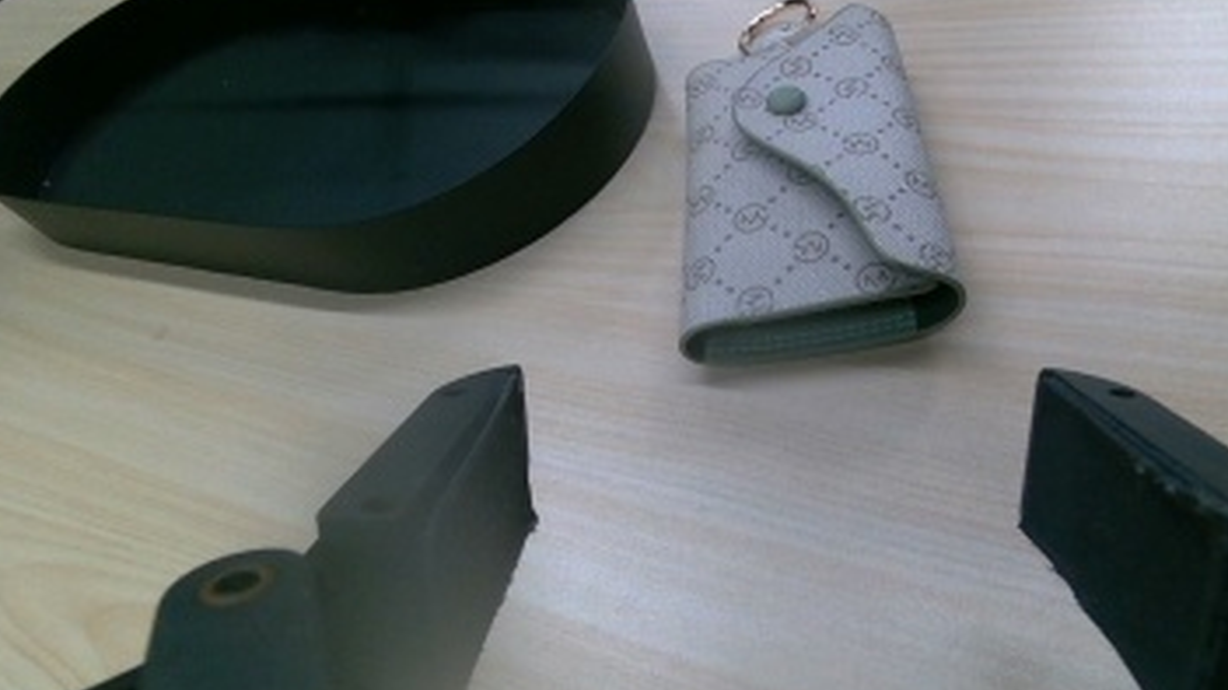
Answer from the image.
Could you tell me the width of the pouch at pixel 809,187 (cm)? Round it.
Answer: 6 cm.
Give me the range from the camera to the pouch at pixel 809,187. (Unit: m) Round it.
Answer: 0.18 m.
